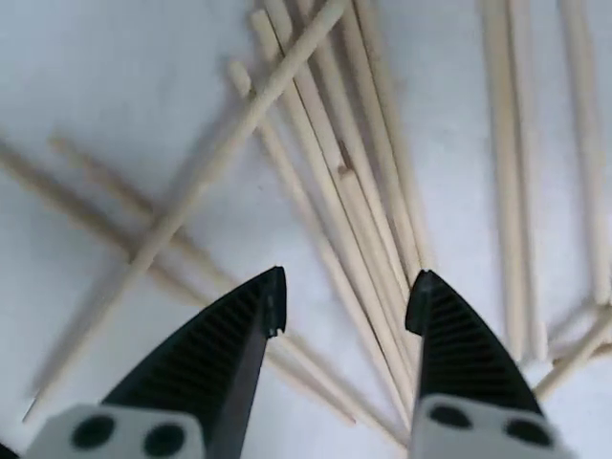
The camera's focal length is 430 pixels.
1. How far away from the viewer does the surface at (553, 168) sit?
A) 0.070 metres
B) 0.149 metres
B
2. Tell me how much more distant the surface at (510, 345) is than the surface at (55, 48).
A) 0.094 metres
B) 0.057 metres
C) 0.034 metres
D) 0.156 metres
C
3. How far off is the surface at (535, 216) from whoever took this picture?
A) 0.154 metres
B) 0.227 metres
A
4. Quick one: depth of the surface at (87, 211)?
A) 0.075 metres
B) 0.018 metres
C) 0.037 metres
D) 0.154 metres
D
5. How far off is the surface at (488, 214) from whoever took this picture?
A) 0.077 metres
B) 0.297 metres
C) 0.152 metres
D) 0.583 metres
C
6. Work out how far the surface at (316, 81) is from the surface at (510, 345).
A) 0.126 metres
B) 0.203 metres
A
